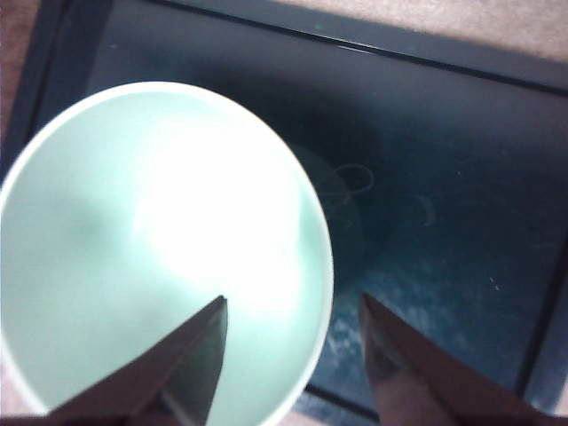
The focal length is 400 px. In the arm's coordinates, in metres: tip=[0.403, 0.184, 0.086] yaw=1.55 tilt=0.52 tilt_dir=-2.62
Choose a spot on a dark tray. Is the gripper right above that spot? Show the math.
Dark tray: pixel (429, 139)
Where the gripper would land: (302, 302)
Gap right in the image ≈ 0.042 m
Gap up in the image ≈ 0.062 m
Image right, in the arm's axes = (cos(yaw), sin(yaw)) = (cos(1.55), sin(1.55)) = (0.021, 1.000)
Image up, in the arm's axes = (-sin(yaw), cos(yaw)) = (-1.000, 0.021)
Move = gap right * image right + gap up * image up = 0.042 * (0.021, 1.000) + 0.062 * (-1.000, 0.021) = (-0.061, 0.043) m
Target = tip + move = (0.403, 0.184) + (-0.061, 0.043) = (0.342, 0.227) m
Distance to move = sqrt((-0.061)^2 + 0.043^2) = 0.075 m
Lined up (within 0.02 m)? 0.075 >= 0.02, so no
